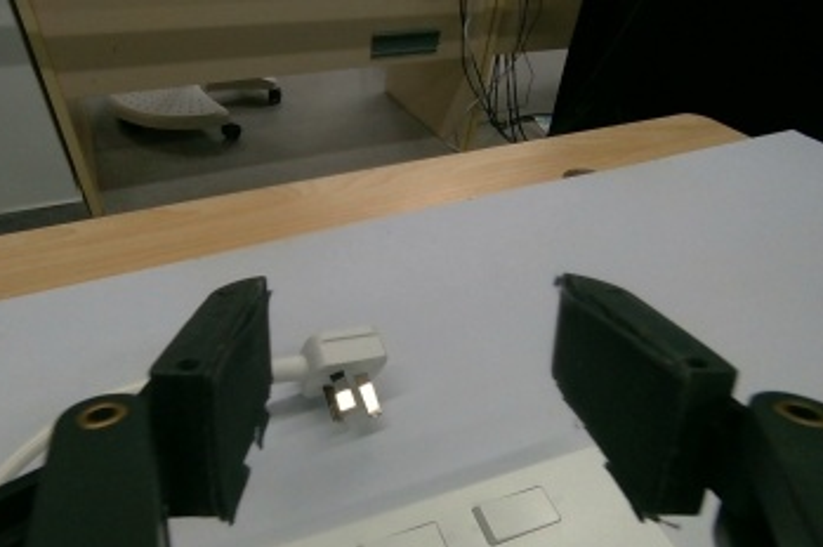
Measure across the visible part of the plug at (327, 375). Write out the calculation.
True size: about 4.4 cm
Edge pixels: (284, 381), (380, 369)
Size in pixels = sqrt((380 - 284)^2 + (381 - 369)^2) = 97 px
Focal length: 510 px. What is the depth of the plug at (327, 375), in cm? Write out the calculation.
Distance from the camera = focal length * true size / size in pixels = 510 * 4.4 / 97 = 23.1 cm
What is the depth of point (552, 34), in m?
1.569
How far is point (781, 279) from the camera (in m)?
0.336
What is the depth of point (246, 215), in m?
0.386
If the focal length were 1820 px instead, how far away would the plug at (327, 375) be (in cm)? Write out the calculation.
Distance from the camera = focal length * true size / size in pixels = 1820 * 4.4 / 97 = 82.6 cm
